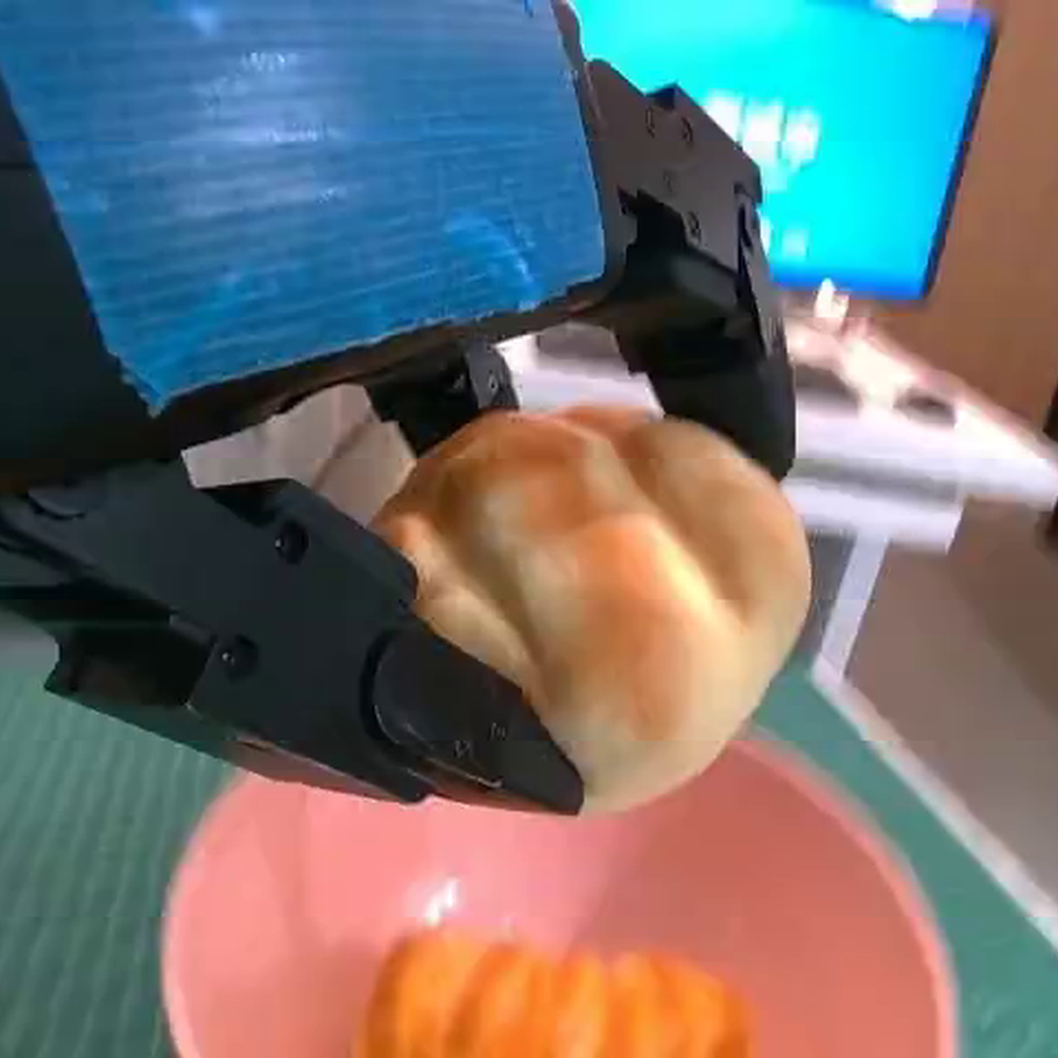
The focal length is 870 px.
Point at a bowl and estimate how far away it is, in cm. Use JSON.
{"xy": [849, 884], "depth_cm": 24.3}
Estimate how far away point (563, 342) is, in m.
1.031
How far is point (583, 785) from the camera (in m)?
0.124
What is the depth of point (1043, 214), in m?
2.553
